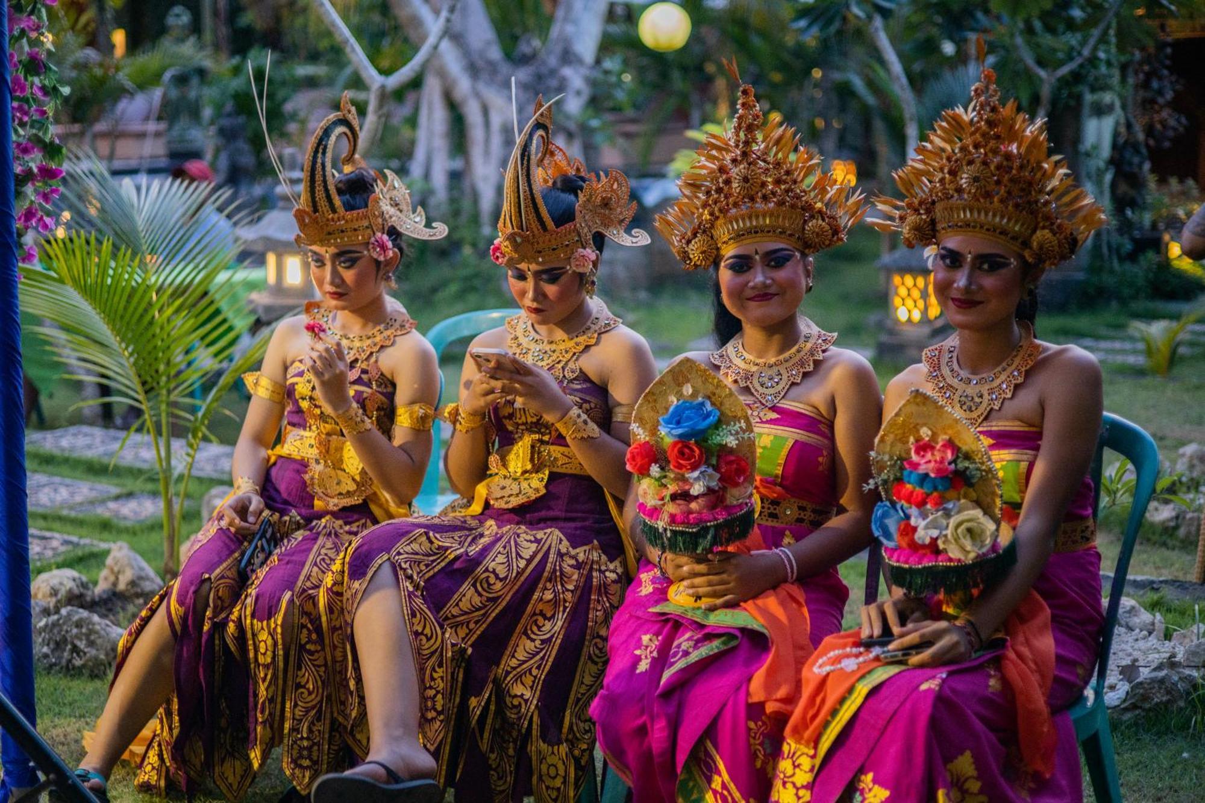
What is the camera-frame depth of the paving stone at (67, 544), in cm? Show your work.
Edges: (28, 546), (110, 546)
Actual span parallel to the image plane ≈ 39.5 cm
Span in pixels = 110 − 28 = 82 px
Focal length ≈ 1260 px
Depth = focal length × actual span ÷ span in pixels = 1260 × 39.5 ÷ 82 = 607.0 cm
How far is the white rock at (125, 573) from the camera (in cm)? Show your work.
Edges: (96, 585), (163, 585)
Actual span parallel to the image plane ≈ 26.6 cm
Span in pixels = 163 − 96 = 67 px
Depth = focal length × actual span ÷ span in pixels = 1260 × 26.6 ÷ 67 = 500.2 cm
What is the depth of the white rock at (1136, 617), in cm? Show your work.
Edges: (1117, 616), (1154, 616)
Actual span parallel to the image plane ≈ 12.4 cm
Span in pixels = 1154 − 1117 = 37 px
Depth = focal length × actual span ÷ span in pixels = 1260 × 12.4 ÷ 37 = 422.3 cm
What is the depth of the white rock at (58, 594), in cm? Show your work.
Edges: (30, 591), (93, 591)
Actual span parallel to the image plane ≈ 24.0 cm
Span in pixels = 93 − 30 = 63 px
Depth = focal length × actual span ÷ span in pixels = 1260 × 24.0 ÷ 63 = 480.0 cm
